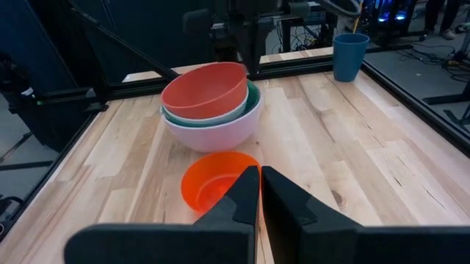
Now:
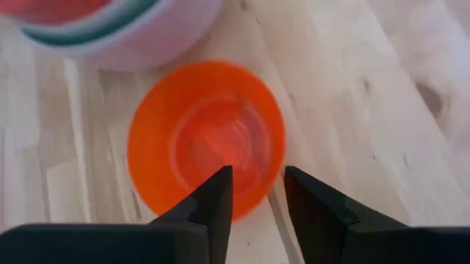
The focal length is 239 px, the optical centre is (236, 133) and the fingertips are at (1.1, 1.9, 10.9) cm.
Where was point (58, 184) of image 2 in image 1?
[115, 199]
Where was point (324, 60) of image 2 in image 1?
[290, 172]
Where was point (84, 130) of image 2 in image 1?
[148, 175]
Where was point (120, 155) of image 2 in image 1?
[164, 192]
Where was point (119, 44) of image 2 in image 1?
[201, 132]
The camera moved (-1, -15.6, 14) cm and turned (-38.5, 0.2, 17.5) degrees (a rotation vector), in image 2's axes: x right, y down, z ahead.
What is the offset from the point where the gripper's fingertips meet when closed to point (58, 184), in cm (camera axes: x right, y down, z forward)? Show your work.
Match in image 1: (115, 199)
Lens distortion: small
Corrected for the turn = (115, 199) rotated by (38.5, -0.2, -17.5) degrees = (115, 69)
Parallax in y = 69 − 184 = -115 px
Pixels from centre = 69 − 133 = -64 px
Depth = (focal length × move down − pixels from centre × move ahead) / parallax = (239 × (-15.6) − (-64) × 14) / (-115) = (-3728.4 − (-896)) / (-115) = -2832.4 / (-115) = 24.6 cm
Right of the camera ≈ -18.6 cm
Down from the camera ≈ 5.3 cm
Offset = (right, down, depth) − fingertips = (-18.6, 5.3, 24.6) − (1.1, 1.9, 10.9) = (-19.7, 3.4, 13.7) cm
Between the fingers? no
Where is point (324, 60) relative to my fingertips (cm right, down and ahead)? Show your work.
Match in image 1: (290, 172)
Lens distortion: small
Corrected for the turn = (290, 172) rotated by (38.5, -0.2, -17.5) degrees = (280, -21)
Parallax in y = -21 − 60 = -81 px
Pixels from centre = -21 − 133 = -154 px
Depth = (focal length × move down − pixels from centre × move ahead) / parallax = (239 × (-15.6) − (-154) × 14) / (-81) = (-3728.4 − (-2156)) / (-81) = -1572.4 / (-81) = 19.4 cm
Right of the camera = (x − centre x) × depth / focal length = (324 − 236) × 19.4 / 239 = 7.1 cm
Down from the camera = (y − centre y) × depth / focal length = (60 − 133) × 19.4 / 239 = -5.9 cm
Offset = (right, down, depth) − fingertips = (7.1, -5.9, 19.4) − (1.1, 1.9, 10.9) = (6.0, -7.8, 8.5) cm
Between the fingers? no
